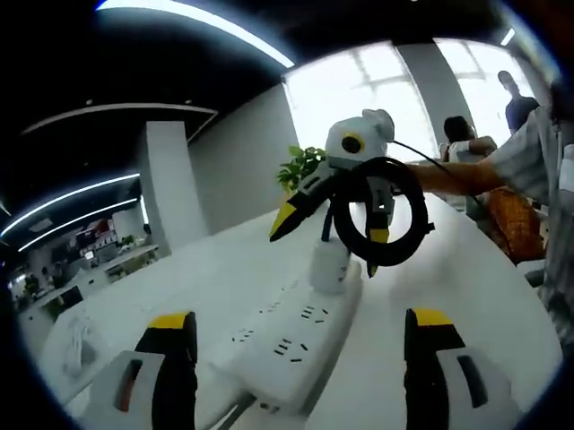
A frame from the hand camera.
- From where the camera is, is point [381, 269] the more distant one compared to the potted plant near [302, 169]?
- No
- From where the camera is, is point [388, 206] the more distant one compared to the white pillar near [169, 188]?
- No
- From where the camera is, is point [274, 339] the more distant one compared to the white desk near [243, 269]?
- No
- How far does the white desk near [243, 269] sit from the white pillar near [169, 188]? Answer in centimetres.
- About 254.6 cm
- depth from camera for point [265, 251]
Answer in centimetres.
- About 49.7 cm
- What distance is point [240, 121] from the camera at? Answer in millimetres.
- About 2630 mm
